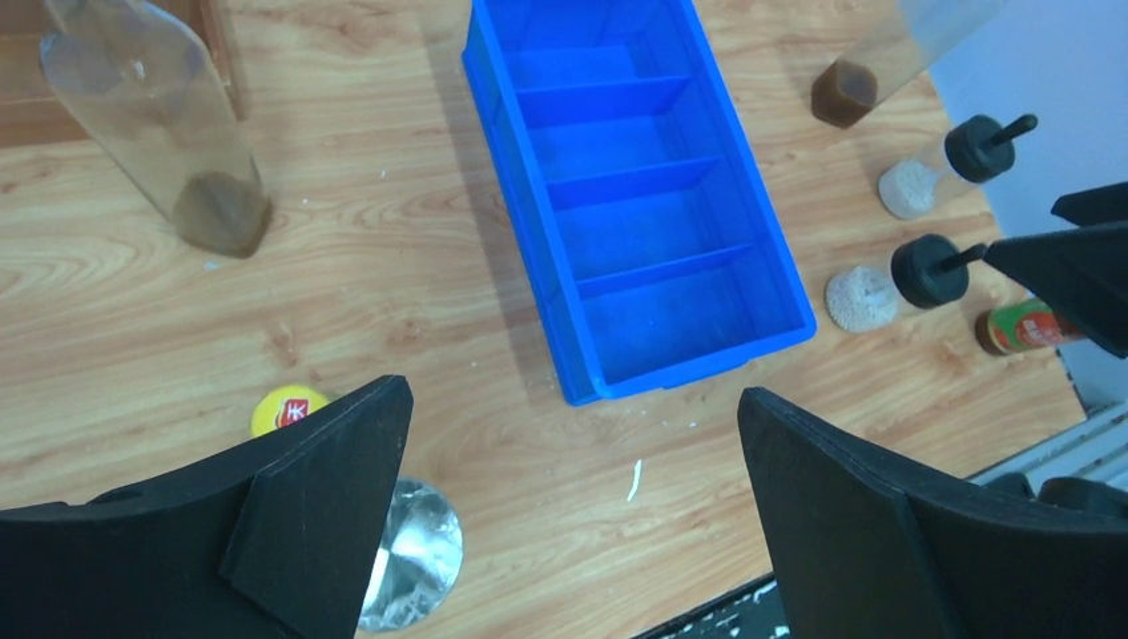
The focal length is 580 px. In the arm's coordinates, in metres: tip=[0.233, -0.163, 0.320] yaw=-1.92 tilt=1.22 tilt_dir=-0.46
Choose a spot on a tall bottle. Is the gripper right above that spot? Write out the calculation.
Tall bottle: pixel (131, 73)
Where the gripper would land: (454, 474)
Gap right in the picture ≈ -0.173 m
Gap up in the picture ≈ 0.149 m
Picture right, in the arm's axes = (cos(yaw), sin(yaw)) = (cos(-1.92), sin(-1.92)) = (-0.342, -0.940)
Picture up, in the arm's axes = (-sin(yaw), cos(yaw)) = (0.940, -0.342)
Move = gap right × picture right + gap up × picture up = -0.173 × (-0.342, -0.940) + 0.149 × (0.940, -0.342) = (0.199, 0.112) m
Target = tip + move = (0.233, -0.163) + (0.199, 0.112) = (0.432, -0.051) m
Length of the move = √(0.199² + 0.112²) = 0.228 m
Lined up (within 0.02 m)? 0.228 ≥ 0.02, so no
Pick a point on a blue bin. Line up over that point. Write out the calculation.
Blue bin: pixel (671, 298)
Where the gripper would land: (454, 474)
Gap right in the picture ≈ 0.178 m
Gap up in the picture ≈ 0.161 m
Picture right, in the arm's axes = (cos(yaw), sin(yaw)) = (cos(-1.92), sin(-1.92)) = (-0.342, -0.940)
Picture up, in the arm's axes = (-sin(yaw), cos(yaw)) = (0.940, -0.342)
Move = gap right × picture right + gap up × picture up = 0.178 × (-0.342, -0.940) + 0.161 × (0.940, -0.342) = (0.090, -0.222) m
Target = tip + move = (0.233, -0.163) + (0.090, -0.222) = (0.323, -0.385) m
Length of the move = √(0.090² + (-0.222)²) = 0.240 m
Already lined up (within 0.02 m)? 0.240 ≥ 0.02, so no
